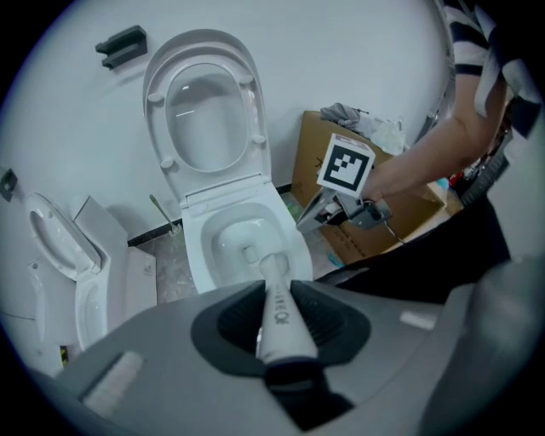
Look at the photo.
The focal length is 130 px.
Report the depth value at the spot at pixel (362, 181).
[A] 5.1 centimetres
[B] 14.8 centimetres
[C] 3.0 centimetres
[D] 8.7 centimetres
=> [B]
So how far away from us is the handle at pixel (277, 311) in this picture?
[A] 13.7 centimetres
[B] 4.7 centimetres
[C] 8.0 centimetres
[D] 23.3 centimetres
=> [C]
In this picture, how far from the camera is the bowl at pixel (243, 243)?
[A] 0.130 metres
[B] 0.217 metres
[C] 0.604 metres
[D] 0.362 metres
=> [C]
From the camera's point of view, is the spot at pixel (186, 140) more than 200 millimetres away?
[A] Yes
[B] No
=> [A]
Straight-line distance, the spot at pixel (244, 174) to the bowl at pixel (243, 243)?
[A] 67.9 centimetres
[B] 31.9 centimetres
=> [B]
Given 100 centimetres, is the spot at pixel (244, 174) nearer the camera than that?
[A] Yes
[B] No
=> [A]
